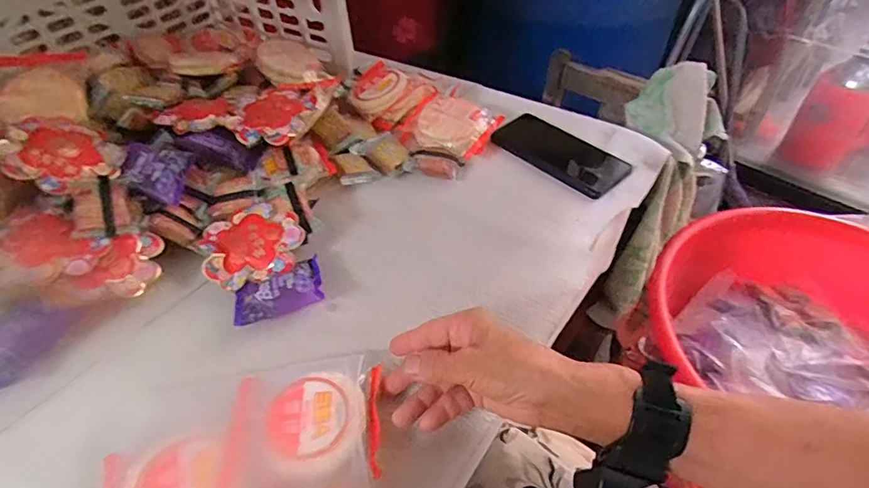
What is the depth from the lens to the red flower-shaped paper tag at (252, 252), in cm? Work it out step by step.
Edge pixels: (201, 271), (306, 231)
Actual size across the view: about 11.0 cm
Apparent size = sqrt((306 - 201)^2 + (271 - 231)^2) = 112 px
Focal length: about 500 px
Distance from the camera = focal length * actual size / apparent size = 500 * 11.0 / 112 = 49.1 cm
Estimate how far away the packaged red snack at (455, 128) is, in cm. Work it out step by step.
Edge pixels: (410, 120), (491, 135)
Actual size across the view: about 10.2 cm
Apparent size = sqrt((491 - 410)^2 + (135 - 120)^2) = 82 px
Distance from the camera = focal length * actual size / apparent size = 500 * 10.2 / 82 = 62.2 cm
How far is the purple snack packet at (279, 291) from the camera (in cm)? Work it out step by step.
Edge pixels: (234, 312), (321, 276)
Actual size across the view: about 8.7 cm
Apparent size = sqrt((321 - 234)^2 + (312 - 276)^2) = 94 px
Distance from the camera = focal length * actual size / apparent size = 500 * 8.7 / 94 = 46.3 cm
